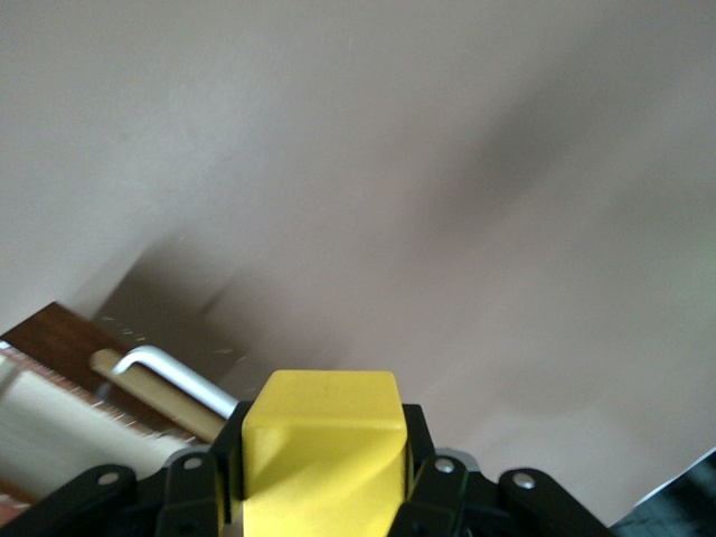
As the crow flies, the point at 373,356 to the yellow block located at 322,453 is 43.3 centimetres.
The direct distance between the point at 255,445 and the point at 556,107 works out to 47.4 centimetres.
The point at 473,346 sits 56.4 centimetres from the camera.
